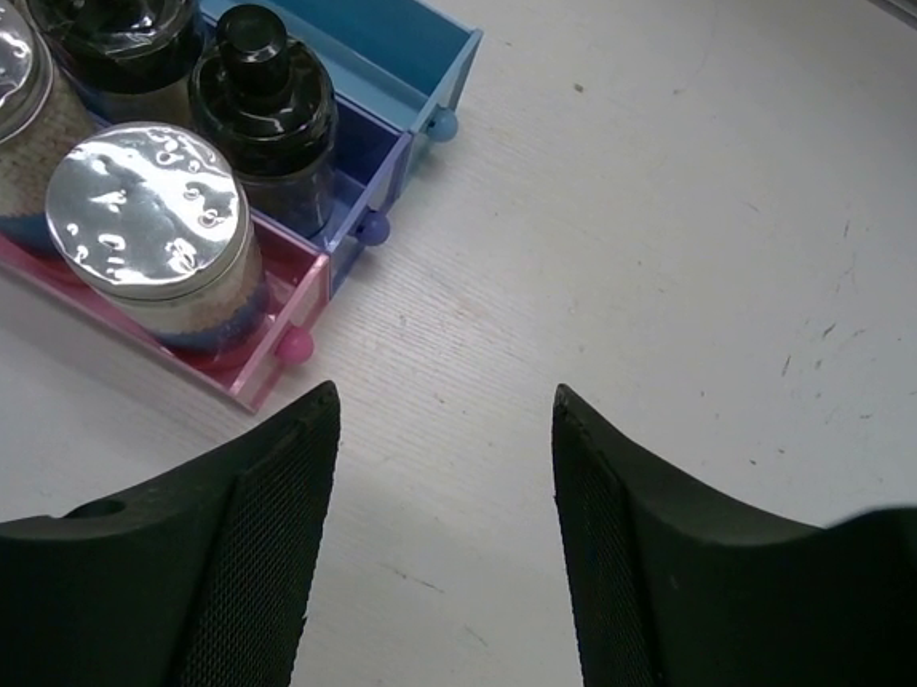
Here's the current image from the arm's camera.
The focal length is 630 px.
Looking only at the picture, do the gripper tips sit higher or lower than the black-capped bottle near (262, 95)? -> lower
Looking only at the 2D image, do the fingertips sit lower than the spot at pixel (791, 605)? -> no
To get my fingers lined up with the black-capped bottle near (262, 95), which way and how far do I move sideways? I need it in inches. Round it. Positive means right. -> -3
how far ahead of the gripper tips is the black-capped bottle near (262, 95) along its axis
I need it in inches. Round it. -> 6
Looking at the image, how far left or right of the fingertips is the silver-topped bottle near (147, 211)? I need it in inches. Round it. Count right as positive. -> -4
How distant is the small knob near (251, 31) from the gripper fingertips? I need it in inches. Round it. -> 6
